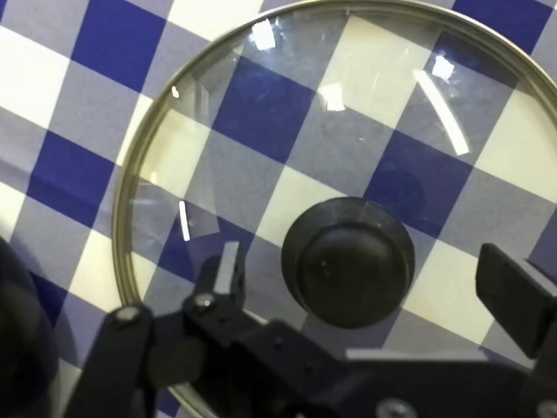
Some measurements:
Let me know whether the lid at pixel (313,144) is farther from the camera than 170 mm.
Yes.
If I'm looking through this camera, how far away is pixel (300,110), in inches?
8.7 in.
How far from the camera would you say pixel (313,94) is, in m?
0.218 m.
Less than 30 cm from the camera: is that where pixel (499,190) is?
Yes.
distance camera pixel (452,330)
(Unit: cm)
22.5 cm.
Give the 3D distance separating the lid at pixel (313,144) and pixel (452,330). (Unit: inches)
4.8 in.
